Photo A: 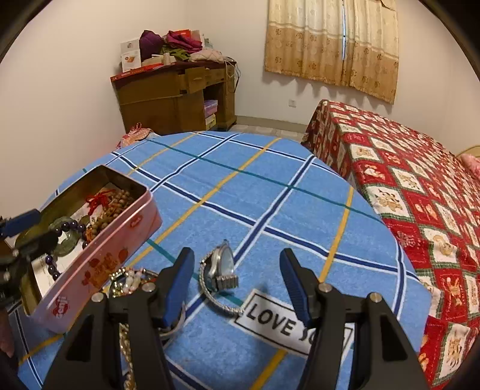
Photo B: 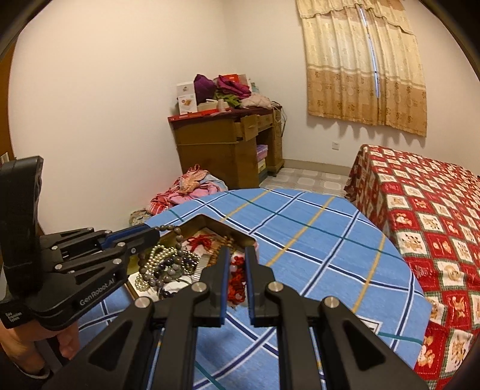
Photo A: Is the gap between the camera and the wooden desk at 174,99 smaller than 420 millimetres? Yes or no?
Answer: No
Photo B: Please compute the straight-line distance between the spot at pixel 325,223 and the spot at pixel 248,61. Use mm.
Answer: Roughly 2254 millimetres in a straight line.
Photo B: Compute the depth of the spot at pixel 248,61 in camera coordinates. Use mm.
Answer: That's 1724 millimetres.
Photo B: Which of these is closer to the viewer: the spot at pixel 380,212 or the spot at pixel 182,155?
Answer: The spot at pixel 380,212, by the look of it.
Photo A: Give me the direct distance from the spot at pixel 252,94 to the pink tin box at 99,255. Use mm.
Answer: Around 2150 millimetres, point to point.
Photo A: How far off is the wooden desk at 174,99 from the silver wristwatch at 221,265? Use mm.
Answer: About 1113 millimetres, straight-line.
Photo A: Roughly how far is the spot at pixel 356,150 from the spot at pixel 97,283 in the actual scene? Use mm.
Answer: It comes to 540 millimetres.
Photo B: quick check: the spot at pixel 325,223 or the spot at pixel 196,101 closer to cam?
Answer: Pretty sure it's the spot at pixel 325,223.
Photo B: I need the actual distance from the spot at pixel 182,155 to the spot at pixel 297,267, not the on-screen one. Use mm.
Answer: I'd say 1405 millimetres.
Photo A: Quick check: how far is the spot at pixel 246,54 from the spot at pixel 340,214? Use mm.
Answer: I'd say 2076 millimetres.
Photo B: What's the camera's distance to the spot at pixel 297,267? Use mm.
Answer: The camera is 266 millimetres from the spot at pixel 297,267.
